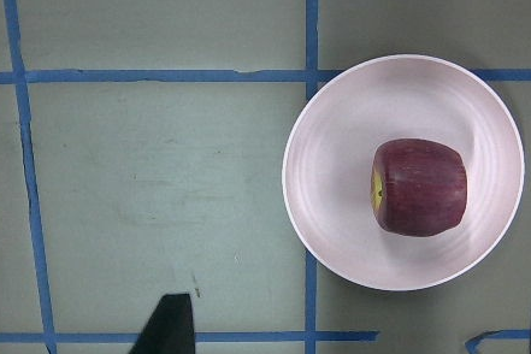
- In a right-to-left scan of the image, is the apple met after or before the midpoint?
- before
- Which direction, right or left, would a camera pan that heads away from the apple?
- left
